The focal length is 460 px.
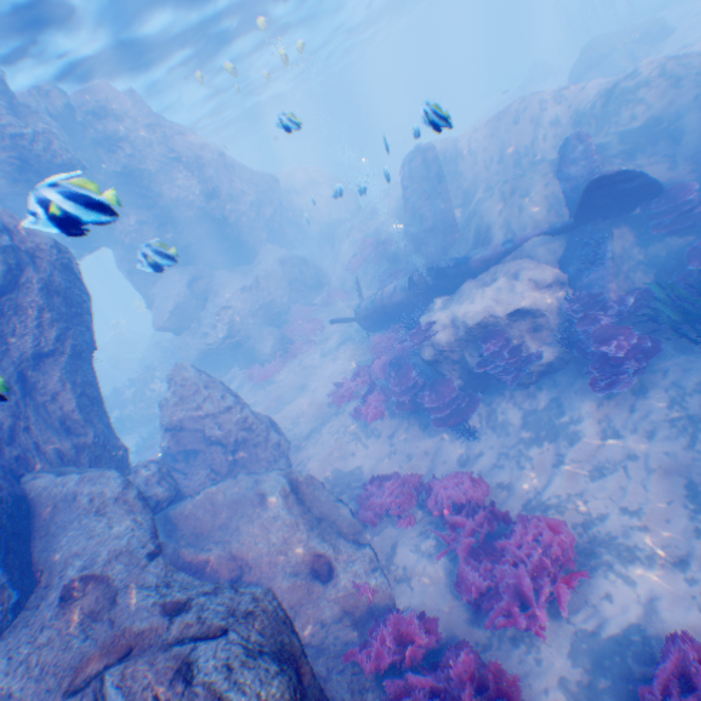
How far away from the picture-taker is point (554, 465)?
30.5 feet

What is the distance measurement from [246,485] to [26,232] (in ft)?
23.0

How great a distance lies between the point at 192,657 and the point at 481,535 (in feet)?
18.0

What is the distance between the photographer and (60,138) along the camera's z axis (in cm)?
1429

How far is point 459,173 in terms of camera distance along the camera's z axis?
1862cm

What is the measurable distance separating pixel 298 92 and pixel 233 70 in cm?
3849

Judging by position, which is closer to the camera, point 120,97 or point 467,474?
point 467,474

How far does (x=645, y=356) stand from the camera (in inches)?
348

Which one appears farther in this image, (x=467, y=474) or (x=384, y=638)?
(x=467, y=474)

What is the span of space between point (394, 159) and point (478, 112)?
1050cm

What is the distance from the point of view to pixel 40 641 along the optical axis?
5.51m

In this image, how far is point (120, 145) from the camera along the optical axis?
1877cm

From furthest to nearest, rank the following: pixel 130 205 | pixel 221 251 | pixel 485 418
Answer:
pixel 221 251, pixel 130 205, pixel 485 418

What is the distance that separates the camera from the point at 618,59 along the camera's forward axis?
24.3m

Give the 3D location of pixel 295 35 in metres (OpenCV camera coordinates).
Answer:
(-3.55, -21.00, 30.43)

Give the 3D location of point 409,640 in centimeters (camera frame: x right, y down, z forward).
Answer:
(87, 410, 652)

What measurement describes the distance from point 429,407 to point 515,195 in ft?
21.1

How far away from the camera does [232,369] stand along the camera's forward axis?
907 inches

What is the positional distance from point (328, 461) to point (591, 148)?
35.9ft

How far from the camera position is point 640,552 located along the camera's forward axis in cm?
678

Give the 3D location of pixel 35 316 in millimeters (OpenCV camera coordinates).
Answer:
(-6208, -678, 9592)

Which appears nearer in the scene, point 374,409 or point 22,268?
point 22,268

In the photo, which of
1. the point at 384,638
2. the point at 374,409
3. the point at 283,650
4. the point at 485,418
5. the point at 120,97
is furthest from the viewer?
the point at 120,97
